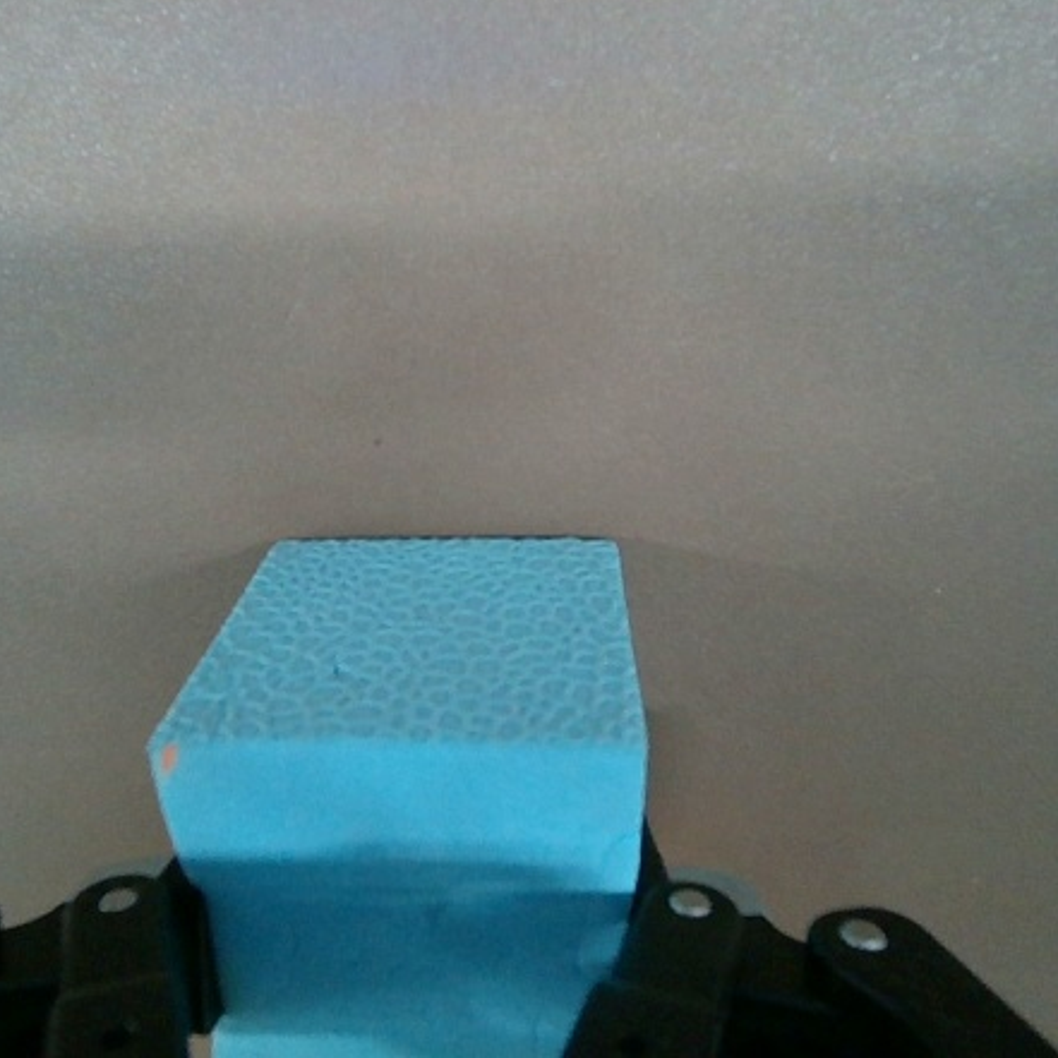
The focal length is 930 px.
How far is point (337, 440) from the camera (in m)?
0.154
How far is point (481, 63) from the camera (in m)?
0.134
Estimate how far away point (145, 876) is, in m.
0.119
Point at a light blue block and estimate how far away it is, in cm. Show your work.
Pixel: (399, 756)
Opposite edges: (161, 798), (644, 798)
Span in pixels = 644 - 161 = 483 px
Physical span ~ 5.8 cm
Distance = focal length * physical span / span in pixels = 930 * 5.8 / 483 = 11.2 cm
